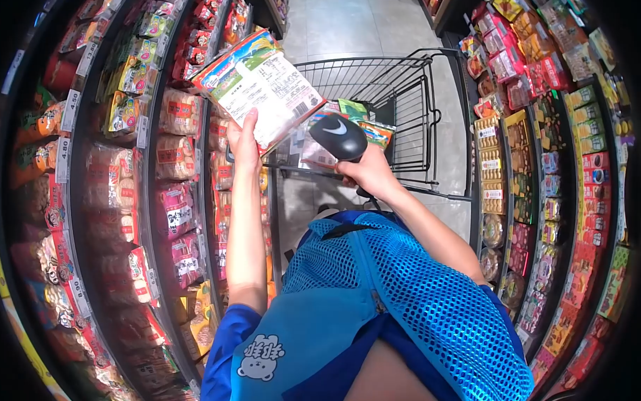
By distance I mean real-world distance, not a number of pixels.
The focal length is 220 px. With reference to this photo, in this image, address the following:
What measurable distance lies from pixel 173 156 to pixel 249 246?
486 mm

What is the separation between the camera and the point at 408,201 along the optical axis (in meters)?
0.323

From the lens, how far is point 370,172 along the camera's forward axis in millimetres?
333

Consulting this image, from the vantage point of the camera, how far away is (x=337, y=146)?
34.1cm

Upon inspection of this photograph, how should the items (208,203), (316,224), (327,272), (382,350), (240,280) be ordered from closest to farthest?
1. (382,350)
2. (327,272)
3. (240,280)
4. (316,224)
5. (208,203)

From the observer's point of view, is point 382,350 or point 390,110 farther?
point 390,110

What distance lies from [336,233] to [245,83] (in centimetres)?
34.2

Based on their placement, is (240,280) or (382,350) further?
(240,280)

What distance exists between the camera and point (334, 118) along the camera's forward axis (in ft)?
1.160

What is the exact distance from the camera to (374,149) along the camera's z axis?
342 millimetres

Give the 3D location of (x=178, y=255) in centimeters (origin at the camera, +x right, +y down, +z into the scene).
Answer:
(-45.2, 18.3, 56.6)

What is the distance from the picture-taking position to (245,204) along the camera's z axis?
1.247ft

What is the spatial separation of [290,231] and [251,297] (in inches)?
44.66

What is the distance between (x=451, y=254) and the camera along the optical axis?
30.1 cm

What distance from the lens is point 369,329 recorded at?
18.1 cm

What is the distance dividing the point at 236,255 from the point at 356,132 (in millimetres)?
300

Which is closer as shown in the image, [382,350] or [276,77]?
[382,350]

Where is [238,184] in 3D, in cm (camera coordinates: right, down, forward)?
(-15.1, -2.9, 37.6)

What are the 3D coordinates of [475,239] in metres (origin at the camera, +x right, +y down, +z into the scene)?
(1.085, 0.282, 1.200)

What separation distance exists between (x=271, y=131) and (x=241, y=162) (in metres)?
0.083

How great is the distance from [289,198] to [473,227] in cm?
132.7

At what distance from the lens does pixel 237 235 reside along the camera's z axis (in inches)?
14.55

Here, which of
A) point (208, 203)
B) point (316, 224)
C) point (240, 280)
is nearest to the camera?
point (240, 280)
